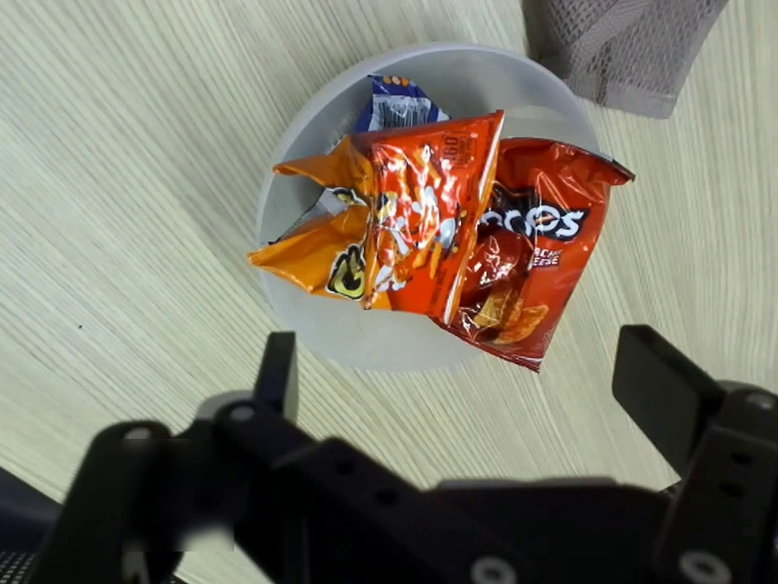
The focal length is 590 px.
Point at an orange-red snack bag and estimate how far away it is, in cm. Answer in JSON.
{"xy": [540, 224], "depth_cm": 32.0}
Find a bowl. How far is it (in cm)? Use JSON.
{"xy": [479, 79], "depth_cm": 31.7}
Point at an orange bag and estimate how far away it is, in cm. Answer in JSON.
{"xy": [417, 171], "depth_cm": 26.8}
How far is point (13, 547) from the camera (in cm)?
80.0
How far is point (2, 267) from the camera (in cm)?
37.6
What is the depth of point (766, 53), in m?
0.416
